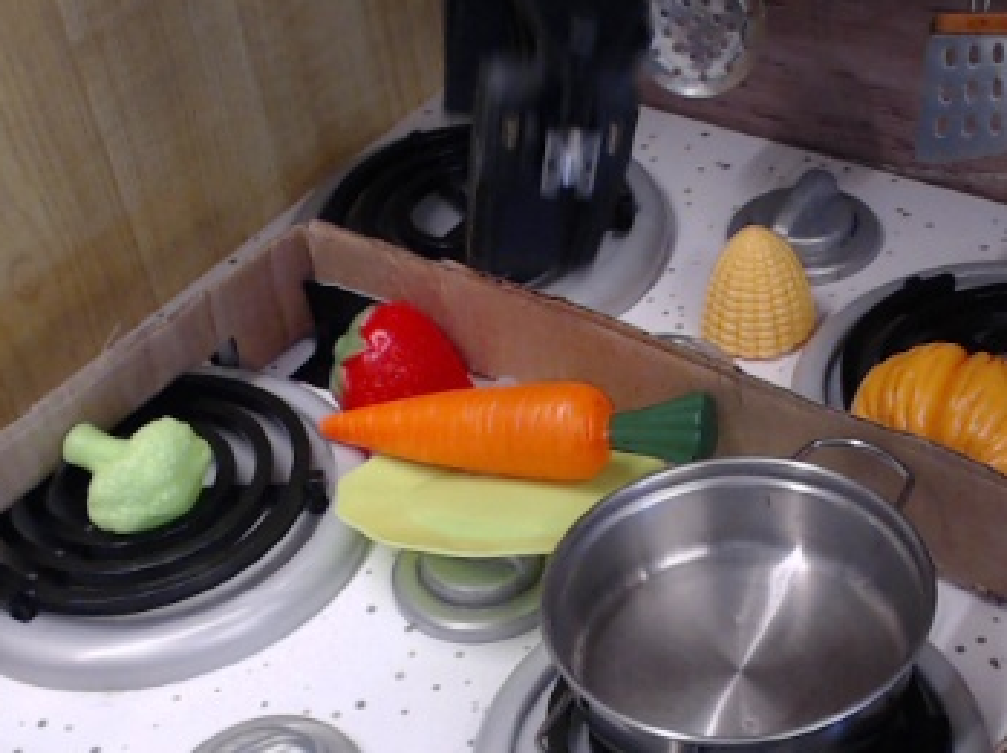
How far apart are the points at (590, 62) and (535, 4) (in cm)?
1.9
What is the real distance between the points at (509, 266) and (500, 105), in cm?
4.9
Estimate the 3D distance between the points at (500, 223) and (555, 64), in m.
0.054
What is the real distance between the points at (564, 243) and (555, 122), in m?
0.046
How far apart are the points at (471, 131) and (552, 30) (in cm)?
2.6
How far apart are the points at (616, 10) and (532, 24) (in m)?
0.017
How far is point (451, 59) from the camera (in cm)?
40.4
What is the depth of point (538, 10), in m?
0.329
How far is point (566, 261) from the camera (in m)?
0.377
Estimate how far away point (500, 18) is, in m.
0.365
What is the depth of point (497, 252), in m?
0.374
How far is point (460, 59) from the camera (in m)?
0.404
